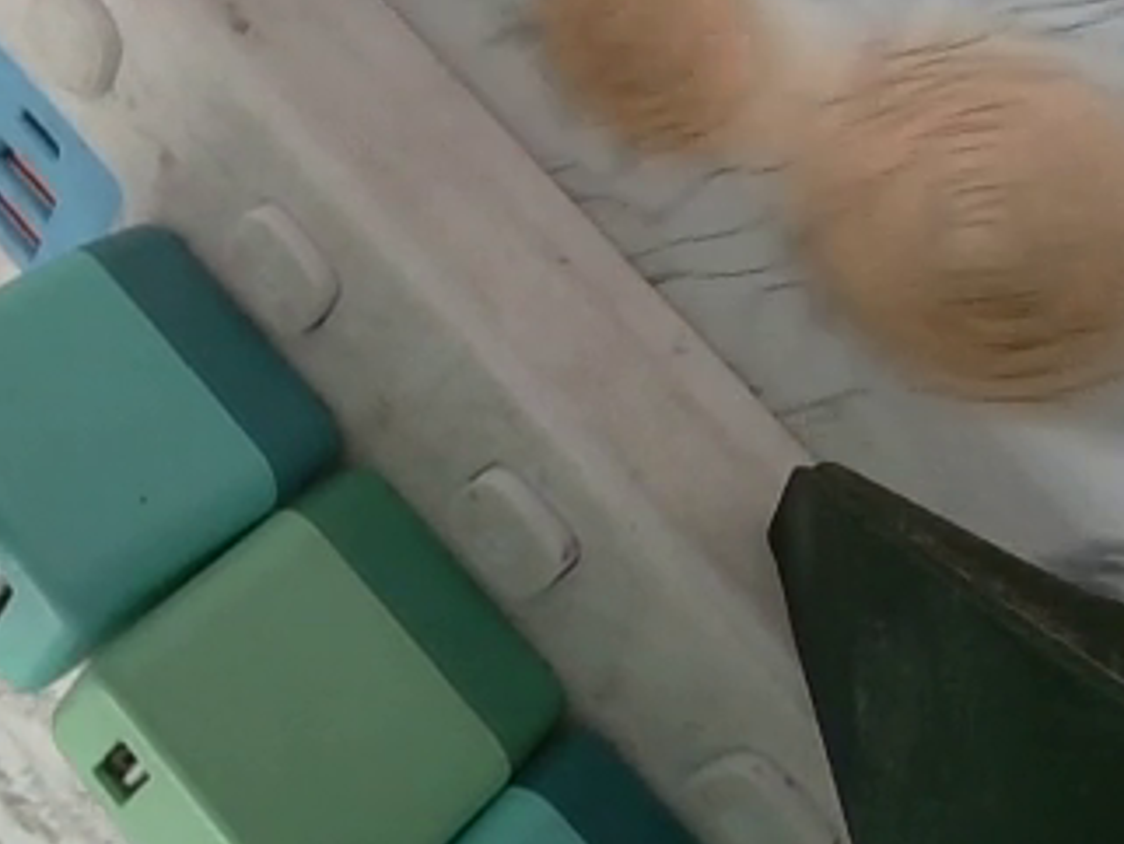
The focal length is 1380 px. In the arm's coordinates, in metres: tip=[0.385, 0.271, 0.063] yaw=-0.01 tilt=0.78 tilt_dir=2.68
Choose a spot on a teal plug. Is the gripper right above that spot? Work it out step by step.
Teal plug: pixel (103, 422)
Where the gripper would land: (439, 423)
Gap right in the image ≈ -0.027 m
Gap up in the image ≈ 0.002 m
Image right, in the arm's axes = (cos(yaw), sin(yaw)) = (cos(-0.01), sin(-0.01)) = (1.000, -0.010)
Image up, in the arm's axes = (-sin(yaw), cos(yaw)) = (0.010, 1.000)
Move = gap right · image right + gap up · image up = -0.027 · (1.000, -0.010) + 0.002 · (0.010, 1.000) = (-0.027, 0.002) m
New position = tip + move = (0.385, 0.271) + (-0.027, 0.002) = (0.358, 0.273) m
Distance to move = √((-0.027)² + 0.002²) = 0.027 m
Lined up (within 0.02 m)? 0.027 ≥ 0.02, so no
